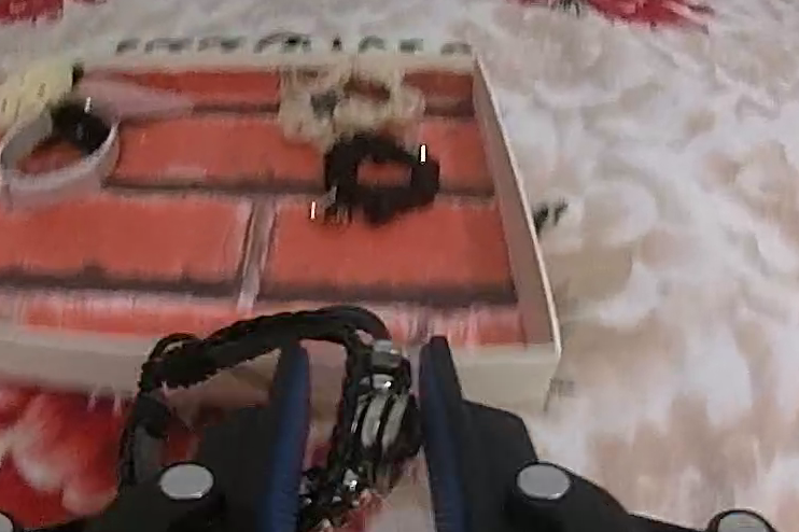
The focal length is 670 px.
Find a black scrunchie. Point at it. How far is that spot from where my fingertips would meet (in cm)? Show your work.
Where the fingertips would meet: pixel (366, 366), depth ≈ 12.9 cm
Black scrunchie: pixel (379, 203), depth ≈ 32.1 cm
Ahead = object depth - fingertip depth = 32.1 - 12.9 = 19.2 cm
Right of the fingertips ≈ 0.8 cm
Down from the fingertips ≈ -2.7 cm
Distance = √(ahead² + right² + down²) = √(19.2² + 0.8² + (-2.7)²) = 19.4 cm
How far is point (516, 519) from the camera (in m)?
0.072
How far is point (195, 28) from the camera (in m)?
0.517
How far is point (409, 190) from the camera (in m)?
0.327
